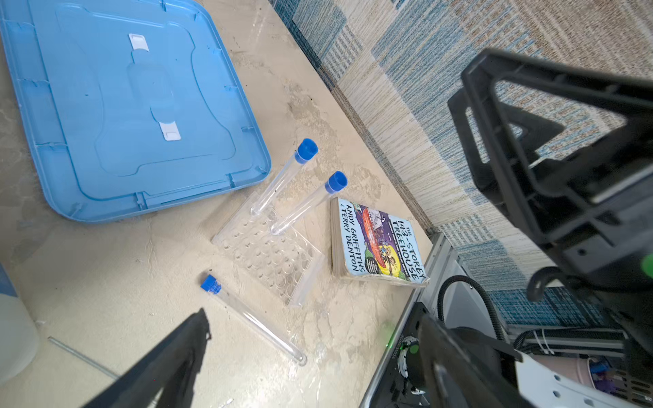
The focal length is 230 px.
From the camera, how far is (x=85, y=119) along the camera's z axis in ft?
0.85

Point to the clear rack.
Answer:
(272,254)

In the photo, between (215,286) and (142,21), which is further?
(142,21)

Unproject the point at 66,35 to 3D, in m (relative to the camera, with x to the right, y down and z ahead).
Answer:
(-0.304, -0.186, 0.280)

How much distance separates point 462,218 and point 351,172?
0.29 metres

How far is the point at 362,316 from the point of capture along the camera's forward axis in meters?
0.37

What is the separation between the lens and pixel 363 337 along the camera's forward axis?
0.35m

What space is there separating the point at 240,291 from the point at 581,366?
27.18 inches

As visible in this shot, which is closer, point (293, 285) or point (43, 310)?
point (43, 310)

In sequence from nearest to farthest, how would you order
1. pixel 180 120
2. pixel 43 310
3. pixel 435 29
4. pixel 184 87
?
pixel 43 310 → pixel 180 120 → pixel 184 87 → pixel 435 29

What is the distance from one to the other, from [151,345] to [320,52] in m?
0.63

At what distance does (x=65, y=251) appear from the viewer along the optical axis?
0.719 ft

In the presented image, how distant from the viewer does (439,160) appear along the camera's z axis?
0.51 m

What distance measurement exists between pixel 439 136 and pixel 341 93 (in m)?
0.26

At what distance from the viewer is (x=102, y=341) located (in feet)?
0.69

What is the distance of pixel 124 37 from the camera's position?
12.60 inches

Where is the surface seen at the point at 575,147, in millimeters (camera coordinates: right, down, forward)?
(423, -74, 368)

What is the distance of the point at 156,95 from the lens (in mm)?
314
